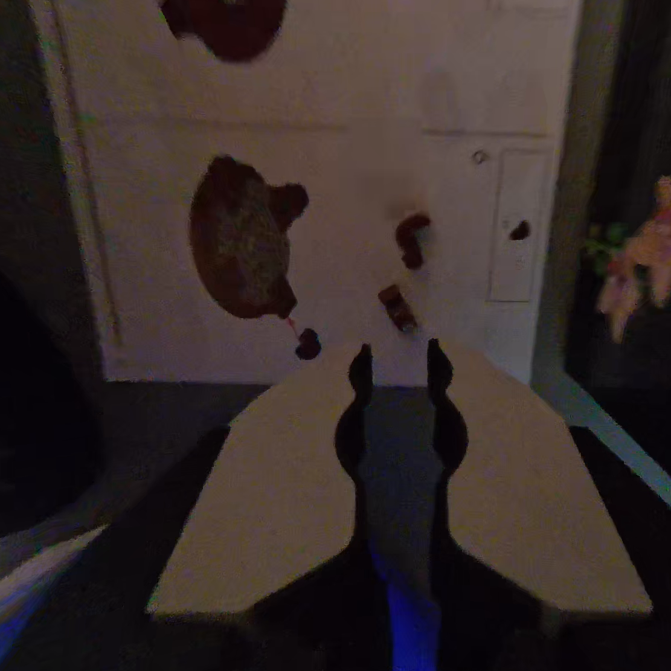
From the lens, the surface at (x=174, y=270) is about 20.2 cm away.
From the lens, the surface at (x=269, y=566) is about 6.7 cm away.
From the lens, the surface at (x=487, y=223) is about 18.2 cm away.
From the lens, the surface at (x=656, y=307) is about 12.1 cm away.
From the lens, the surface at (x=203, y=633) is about 6.0 cm away.
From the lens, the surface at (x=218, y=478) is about 8.4 cm away.
